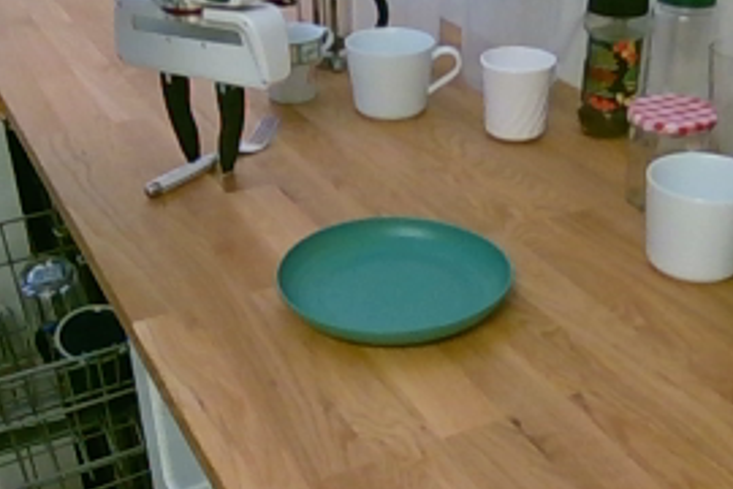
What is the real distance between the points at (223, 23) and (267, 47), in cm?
4.9
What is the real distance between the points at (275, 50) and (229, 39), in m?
0.047
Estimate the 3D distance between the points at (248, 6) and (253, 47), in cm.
3.8
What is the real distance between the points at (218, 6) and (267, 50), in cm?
5.9
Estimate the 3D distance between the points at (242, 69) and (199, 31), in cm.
6.1
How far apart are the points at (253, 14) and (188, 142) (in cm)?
18.8
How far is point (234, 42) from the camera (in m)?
0.989
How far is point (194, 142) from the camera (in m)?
1.105
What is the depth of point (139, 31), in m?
1.049
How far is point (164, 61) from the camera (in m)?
1.048
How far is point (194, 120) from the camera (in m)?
1.097
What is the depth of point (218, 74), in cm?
101.5
